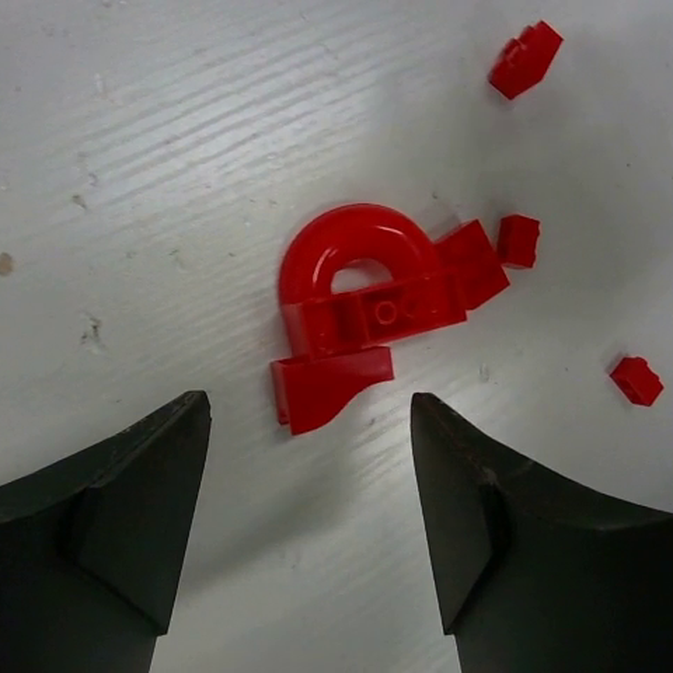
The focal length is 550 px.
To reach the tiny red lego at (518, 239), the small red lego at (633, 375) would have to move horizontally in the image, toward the left.
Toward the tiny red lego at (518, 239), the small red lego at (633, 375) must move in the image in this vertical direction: up.
